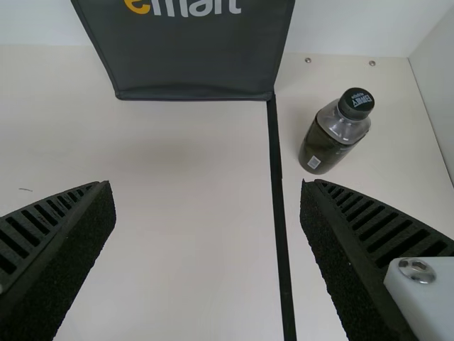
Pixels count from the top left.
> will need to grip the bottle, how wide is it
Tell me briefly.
From the image, the width of the bottle is estimated at 69 millimetres.
